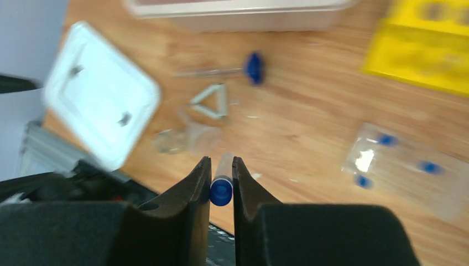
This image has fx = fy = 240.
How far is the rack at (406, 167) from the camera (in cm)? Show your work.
Physical span ≈ 7.8 cm
Edges: (400, 196), (421, 144)
Span in pixels = √((421 - 400)² + (196 - 144)²) = 56 px
Depth = focal length · physical span / span in pixels = 240 · 7.8 / 56 = 33.4 cm
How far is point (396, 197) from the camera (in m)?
0.338
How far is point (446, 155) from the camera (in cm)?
31.7
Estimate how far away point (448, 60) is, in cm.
30.0
